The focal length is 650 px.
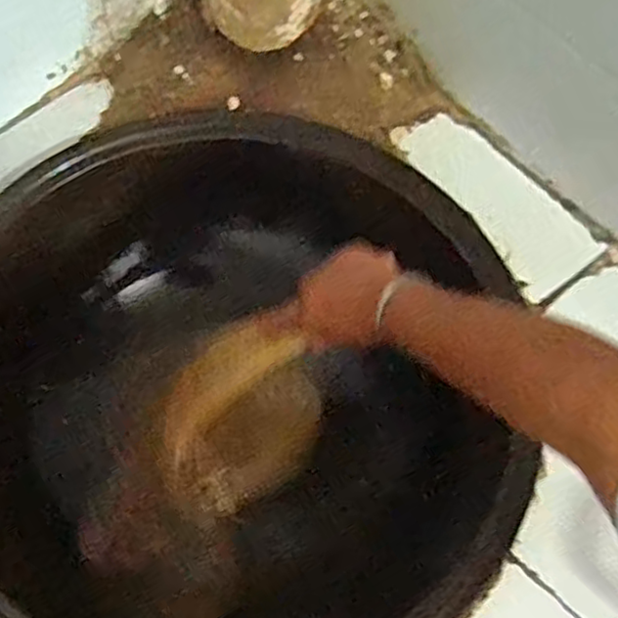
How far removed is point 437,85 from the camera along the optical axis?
0.758 meters

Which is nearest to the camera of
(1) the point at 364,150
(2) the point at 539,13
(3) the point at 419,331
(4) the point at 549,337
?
(4) the point at 549,337

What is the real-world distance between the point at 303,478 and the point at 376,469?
3.46 inches

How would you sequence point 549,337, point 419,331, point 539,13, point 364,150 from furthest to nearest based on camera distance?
point 364,150, point 539,13, point 419,331, point 549,337

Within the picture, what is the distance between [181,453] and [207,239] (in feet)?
0.761

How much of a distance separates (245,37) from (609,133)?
36.2 cm

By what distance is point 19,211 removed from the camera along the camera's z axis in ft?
2.130

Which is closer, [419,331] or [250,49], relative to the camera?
[419,331]

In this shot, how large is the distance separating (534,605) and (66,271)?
54.5 centimetres

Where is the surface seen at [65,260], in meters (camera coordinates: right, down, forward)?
(-0.254, -0.049, 0.668)

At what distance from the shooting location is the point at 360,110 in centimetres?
75.2

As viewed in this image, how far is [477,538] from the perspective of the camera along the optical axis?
1.863ft

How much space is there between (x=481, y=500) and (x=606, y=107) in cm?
35.4

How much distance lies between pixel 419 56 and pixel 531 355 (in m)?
0.461

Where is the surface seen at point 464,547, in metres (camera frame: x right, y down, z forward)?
(0.136, 0.210, 0.568)

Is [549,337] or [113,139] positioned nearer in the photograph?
[549,337]

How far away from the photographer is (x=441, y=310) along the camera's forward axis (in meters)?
0.454

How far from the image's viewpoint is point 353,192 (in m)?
0.708

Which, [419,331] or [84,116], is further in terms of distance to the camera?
[84,116]

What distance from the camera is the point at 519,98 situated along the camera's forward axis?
0.696 meters

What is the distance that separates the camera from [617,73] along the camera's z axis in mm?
605

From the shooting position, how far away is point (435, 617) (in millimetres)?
531

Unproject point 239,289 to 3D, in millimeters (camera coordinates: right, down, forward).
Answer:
(-78, -18, 717)
